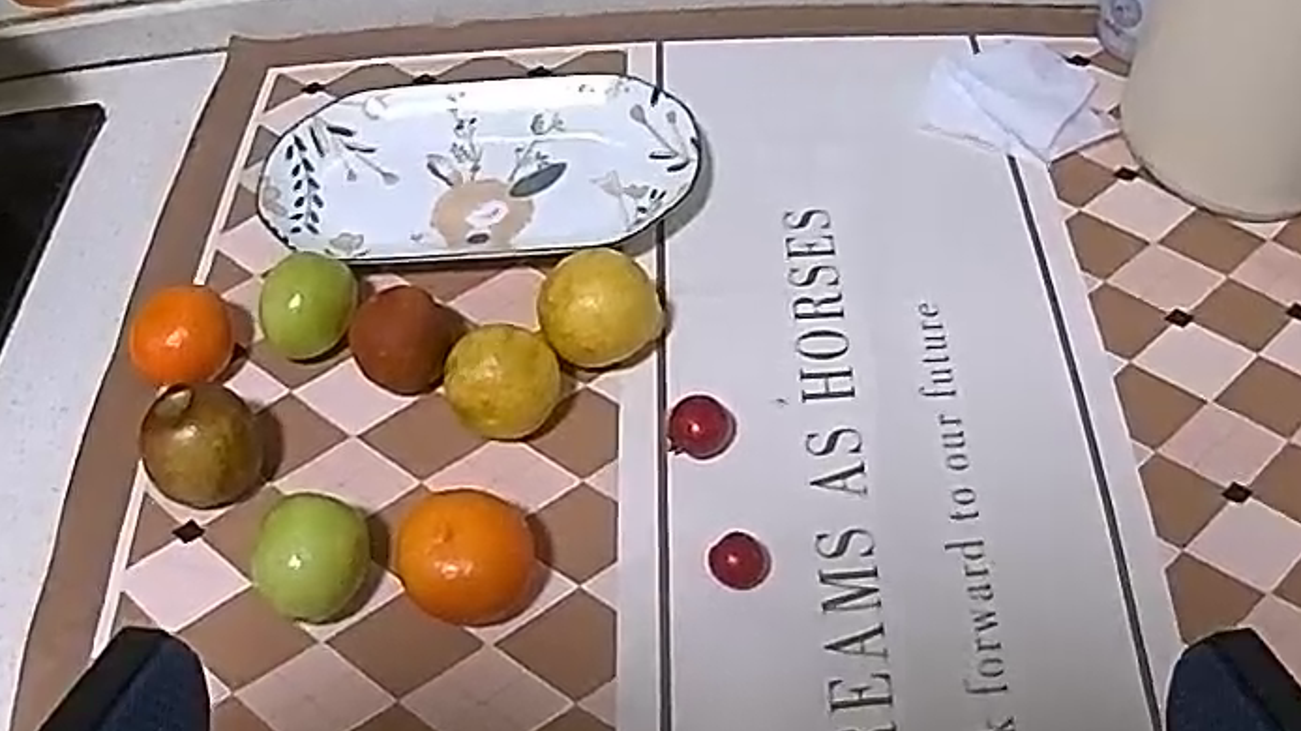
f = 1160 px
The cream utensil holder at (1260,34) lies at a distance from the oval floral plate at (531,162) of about four hundred forty-six millimetres.
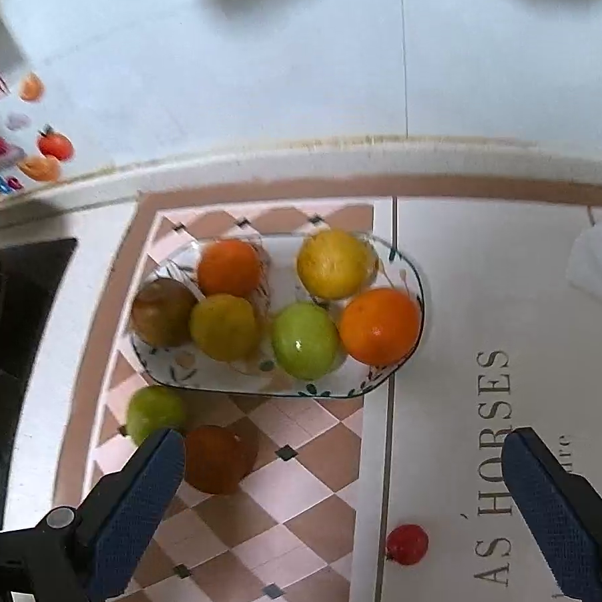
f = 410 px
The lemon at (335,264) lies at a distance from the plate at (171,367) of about one hundred seventy-six millimetres.
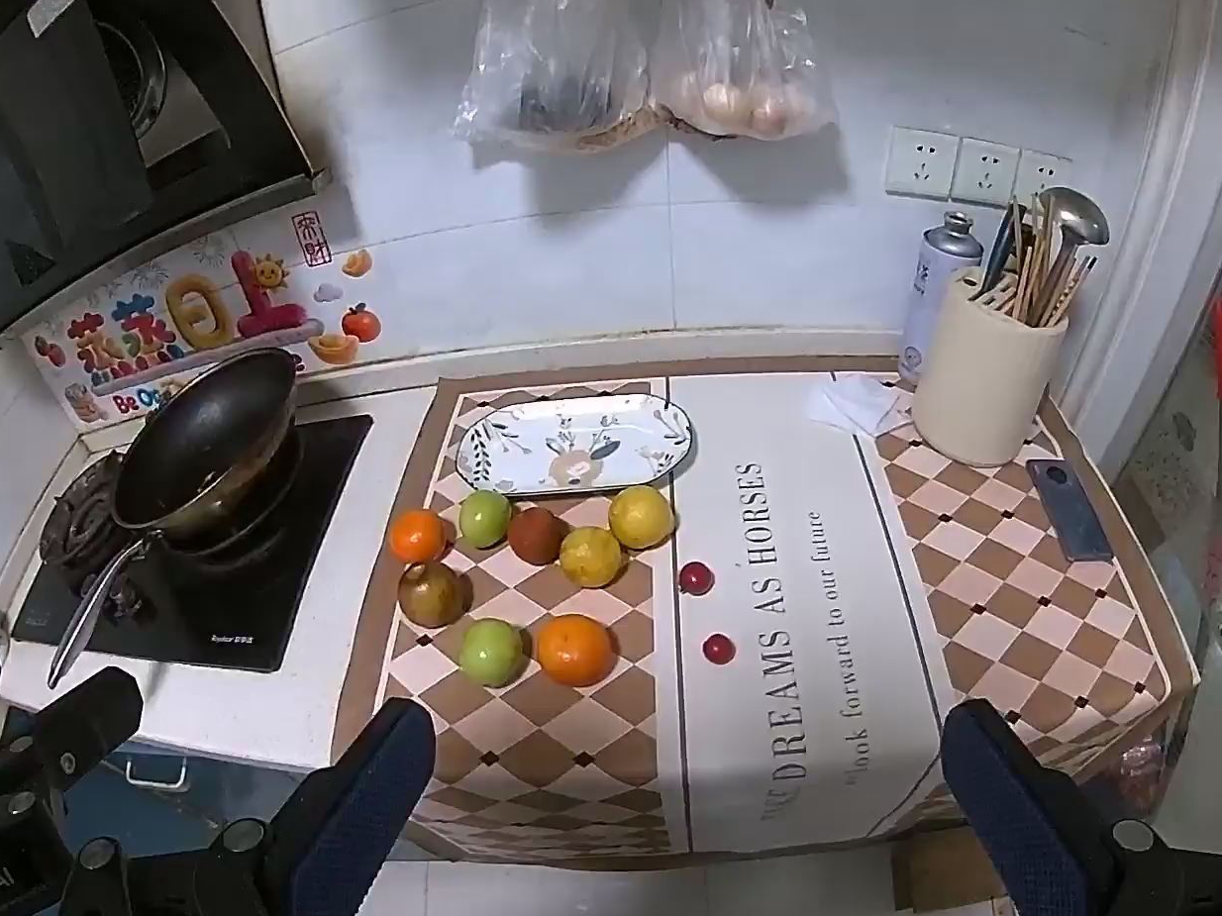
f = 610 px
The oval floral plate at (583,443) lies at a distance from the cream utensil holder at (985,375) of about four hundred sixty-five millimetres.
